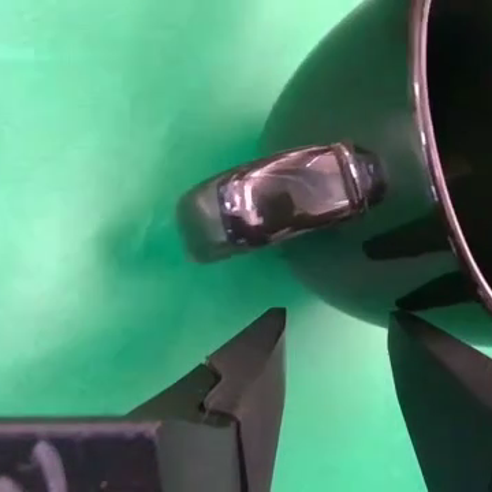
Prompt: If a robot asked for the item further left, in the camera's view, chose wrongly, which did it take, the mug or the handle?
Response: the mug

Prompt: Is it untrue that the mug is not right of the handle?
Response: yes

